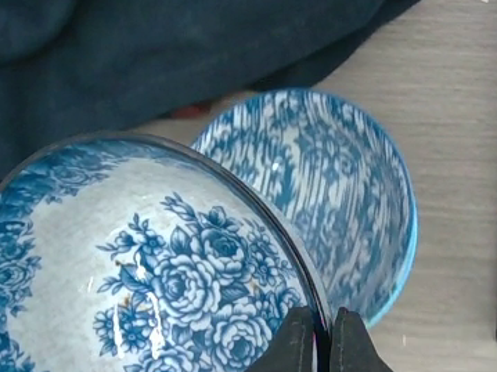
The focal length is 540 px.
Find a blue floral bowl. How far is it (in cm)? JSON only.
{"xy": [303, 147], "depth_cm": 26.6}
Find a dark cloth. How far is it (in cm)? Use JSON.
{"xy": [42, 35], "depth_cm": 30.8}
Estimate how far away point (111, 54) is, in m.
0.32
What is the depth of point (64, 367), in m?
0.17
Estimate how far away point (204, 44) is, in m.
0.31
